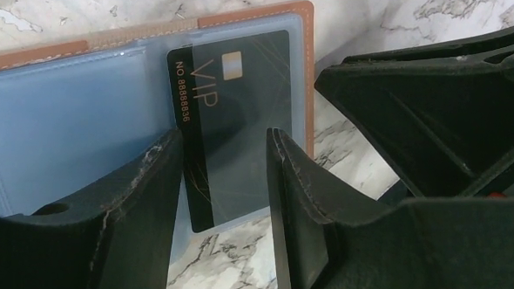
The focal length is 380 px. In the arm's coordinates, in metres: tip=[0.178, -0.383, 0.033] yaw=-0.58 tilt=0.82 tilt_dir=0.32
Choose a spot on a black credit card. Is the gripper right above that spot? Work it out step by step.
Black credit card: pixel (229, 75)
Where the gripper would land: (212, 128)
Gap right in the picture ~ 0.008 m
Gap up in the picture ~ 0.021 m
Picture right, in the arm's axes = (cos(yaw), sin(yaw)) = (cos(-0.58), sin(-0.58)) = (0.836, -0.548)
Picture up, in the arm's axes = (-sin(yaw), cos(yaw)) = (0.548, 0.836)
Move = gap right * picture right + gap up * picture up = 0.008 * (0.836, -0.548) + 0.021 * (0.548, 0.836) = (0.018, 0.013) m
Target = tip + move = (0.178, -0.383) + (0.018, 0.013) = (0.196, -0.370) m
Distance to move = sqrt(0.018**2 + 0.013**2) = 0.022 m
Lined up (within 0.02 m)? 0.022 >= 0.02, so no
